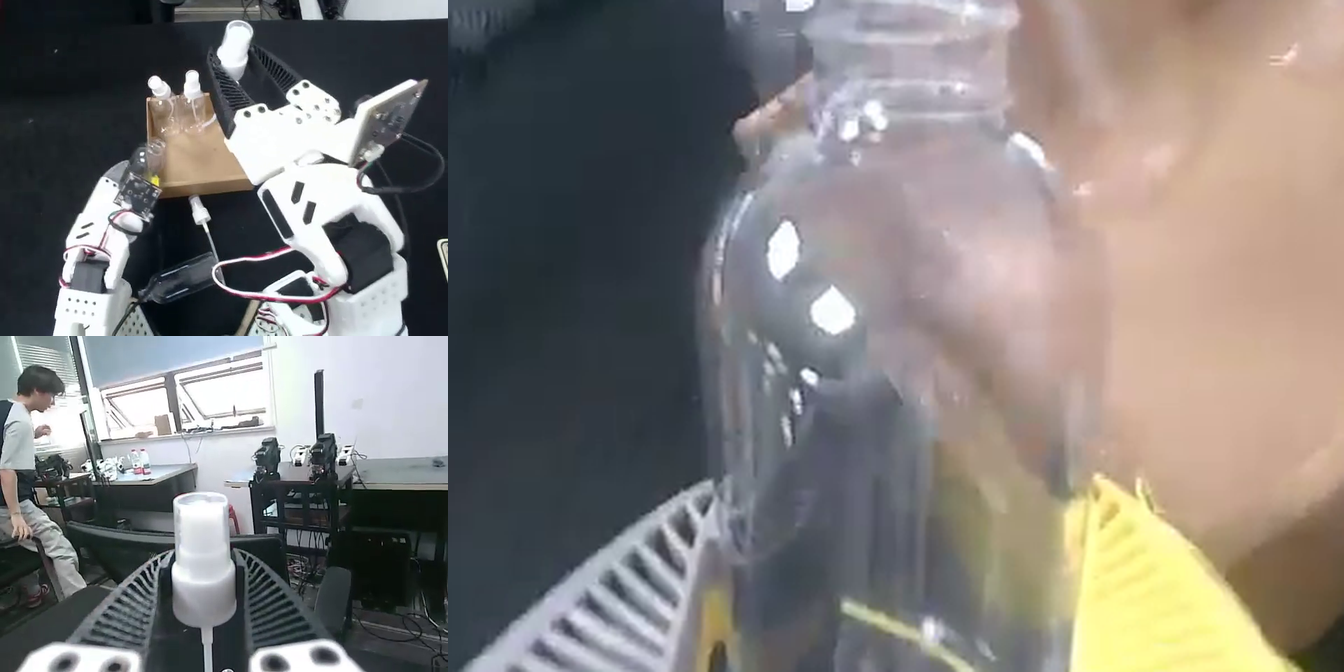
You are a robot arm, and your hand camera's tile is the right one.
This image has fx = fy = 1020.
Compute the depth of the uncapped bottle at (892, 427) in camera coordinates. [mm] 100
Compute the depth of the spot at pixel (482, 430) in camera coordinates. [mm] 302
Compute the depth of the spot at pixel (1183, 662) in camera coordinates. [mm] 95
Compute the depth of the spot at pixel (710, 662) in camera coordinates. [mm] 106
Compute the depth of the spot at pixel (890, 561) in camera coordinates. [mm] 104
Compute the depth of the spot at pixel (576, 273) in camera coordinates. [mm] 329
